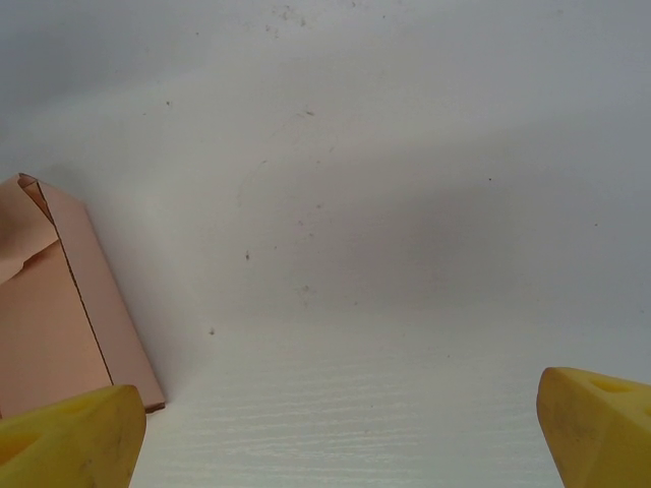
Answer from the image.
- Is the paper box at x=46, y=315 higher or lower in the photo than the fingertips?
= higher
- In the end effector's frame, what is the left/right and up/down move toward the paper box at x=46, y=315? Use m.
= left: 0.179 and down: 0.077
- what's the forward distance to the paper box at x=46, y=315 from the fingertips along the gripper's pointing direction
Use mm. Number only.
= 134
